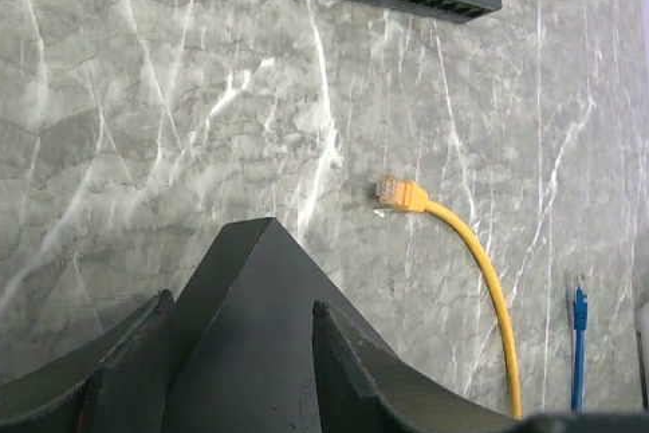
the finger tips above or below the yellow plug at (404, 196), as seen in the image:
Below
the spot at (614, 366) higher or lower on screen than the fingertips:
Lower
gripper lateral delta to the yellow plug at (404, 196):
Right by 2.8 inches
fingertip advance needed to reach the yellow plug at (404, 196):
3.8 inches
